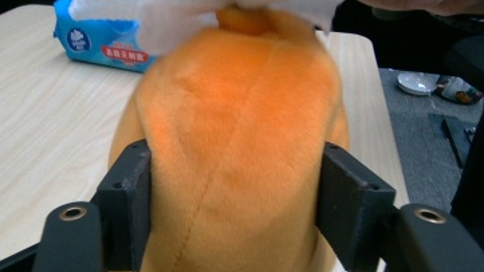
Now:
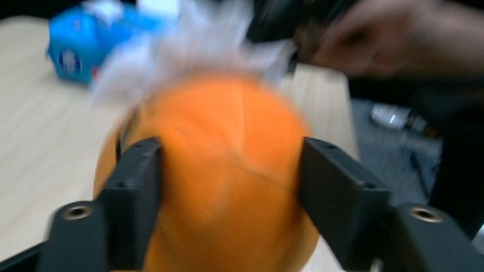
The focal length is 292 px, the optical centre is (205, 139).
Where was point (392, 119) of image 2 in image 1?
[419, 86]
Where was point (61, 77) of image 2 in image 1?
[71, 58]
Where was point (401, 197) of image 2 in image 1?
[431, 167]
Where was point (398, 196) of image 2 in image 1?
[428, 165]
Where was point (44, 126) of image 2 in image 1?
[58, 108]
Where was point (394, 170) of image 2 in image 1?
[423, 139]
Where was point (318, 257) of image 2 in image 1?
hidden
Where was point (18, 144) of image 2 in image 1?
[33, 127]
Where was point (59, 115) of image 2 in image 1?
[72, 97]
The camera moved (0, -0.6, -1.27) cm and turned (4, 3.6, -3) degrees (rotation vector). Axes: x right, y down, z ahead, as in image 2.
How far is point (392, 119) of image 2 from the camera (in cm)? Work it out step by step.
In image 1: (419, 86)
Lens distortion: small
With the camera's turn undone = (419, 86) rotated by (-4, -3.6, 3) degrees = (392, 119)
Parallax in x = 392 - 392 = 0 px, too small to triangulate
Estimated depth ≈ 143.3 cm
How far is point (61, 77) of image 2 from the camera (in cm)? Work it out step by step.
In image 1: (71, 58)
Lens distortion: small
With the camera's turn undone = (71, 58) rotated by (-4, -3.6, 3) degrees = (55, 70)
Parallax in y = 70 - 77 = -7 px, too small to triangulate
Estimated depth ≈ 36.8 cm
